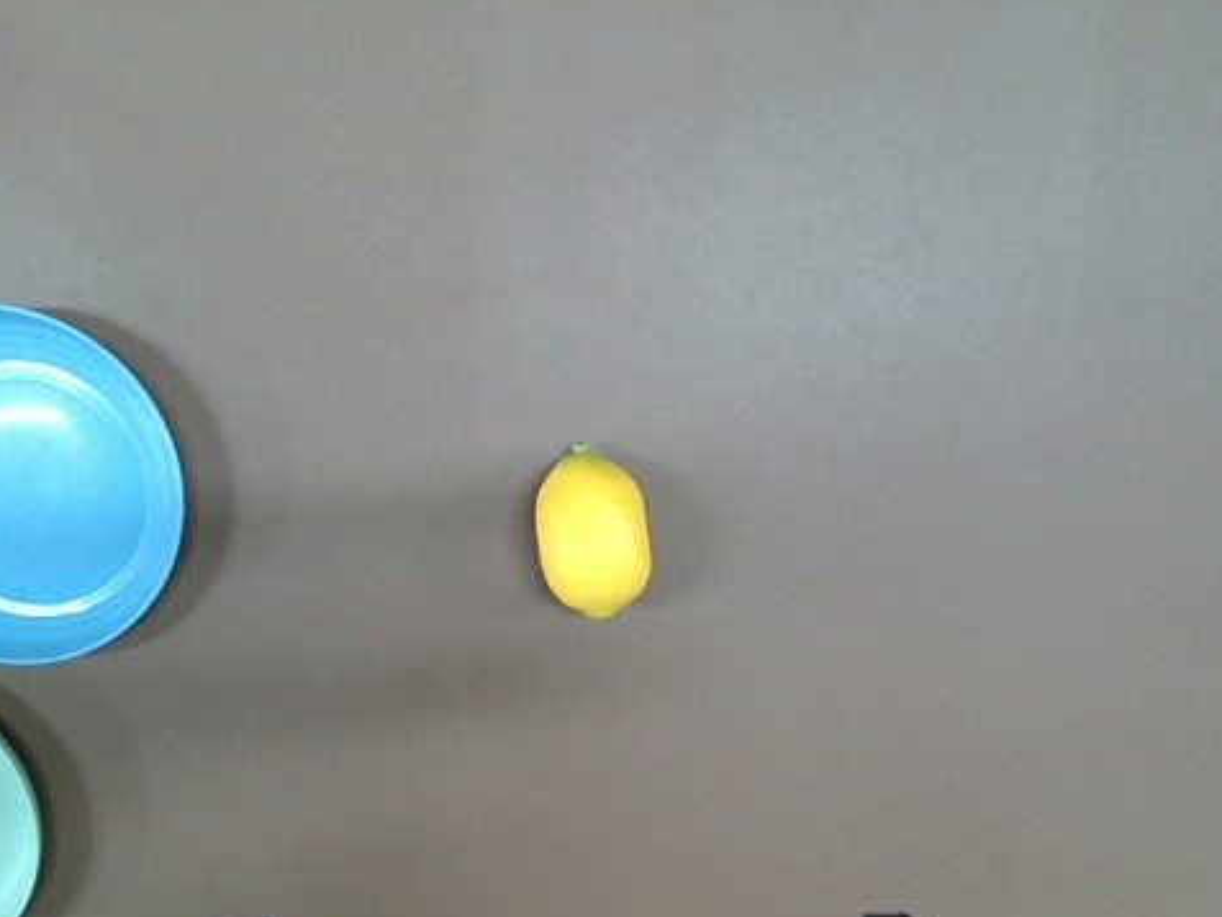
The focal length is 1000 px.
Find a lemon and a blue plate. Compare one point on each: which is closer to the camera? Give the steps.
Lemon: at (591, 532), depth ≈ 50.5 cm
Blue plate: at (3, 481), depth ≈ 55.6 cm
Depths: 50.5 < 55.6
Closer: lemon
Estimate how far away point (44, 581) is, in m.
0.57
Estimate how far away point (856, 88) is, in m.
0.52
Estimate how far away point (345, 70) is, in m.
0.52
